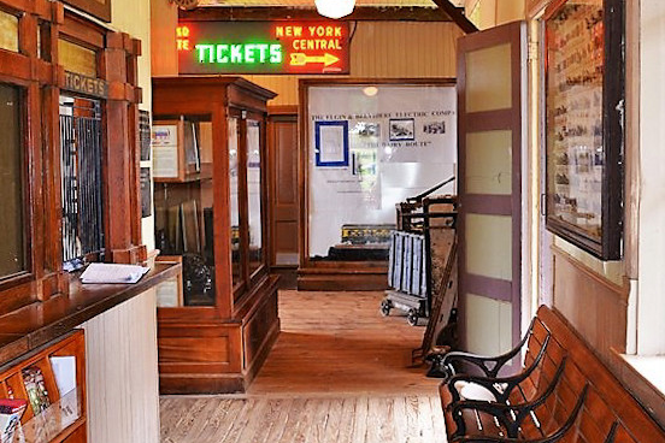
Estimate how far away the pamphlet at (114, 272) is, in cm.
436.7
